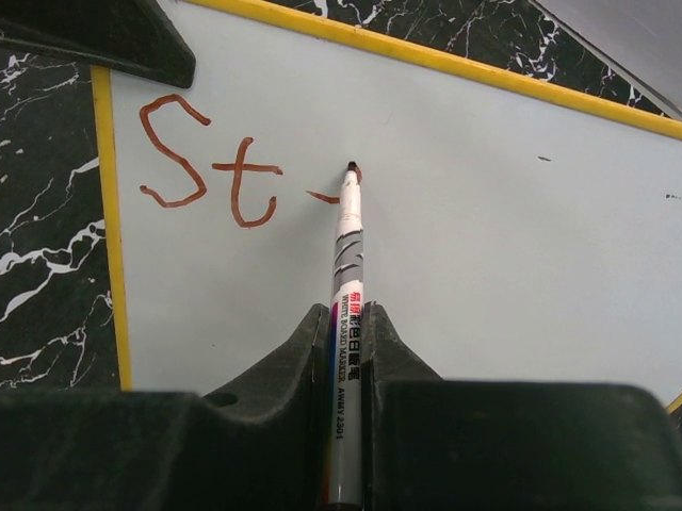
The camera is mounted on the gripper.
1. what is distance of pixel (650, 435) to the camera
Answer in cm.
3.0 centimetres, roughly.
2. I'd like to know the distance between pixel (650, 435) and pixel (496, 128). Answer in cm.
Around 17.2 centimetres.
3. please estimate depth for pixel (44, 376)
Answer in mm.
Somewhere near 329 millimetres.
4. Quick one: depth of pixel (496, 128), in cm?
18.5 centimetres, roughly.
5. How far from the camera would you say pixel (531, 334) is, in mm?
About 258 millimetres.
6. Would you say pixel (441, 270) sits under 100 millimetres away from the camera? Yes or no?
no
